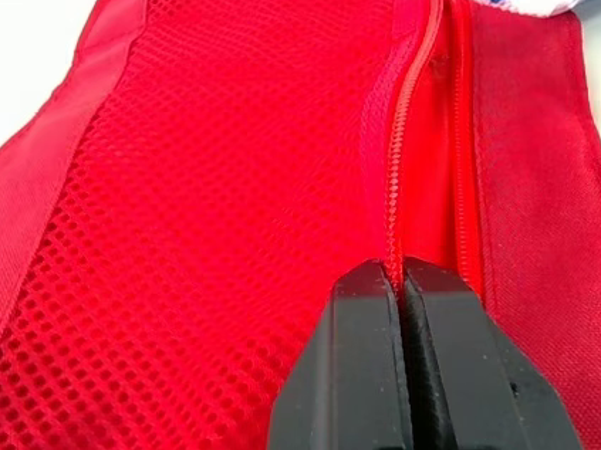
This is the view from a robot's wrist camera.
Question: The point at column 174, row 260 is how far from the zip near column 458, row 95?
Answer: Around 79 mm.

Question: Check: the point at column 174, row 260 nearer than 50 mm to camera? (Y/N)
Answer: N

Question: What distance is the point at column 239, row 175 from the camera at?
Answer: The depth is 139 mm.

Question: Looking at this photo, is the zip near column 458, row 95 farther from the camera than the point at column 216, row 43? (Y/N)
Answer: N

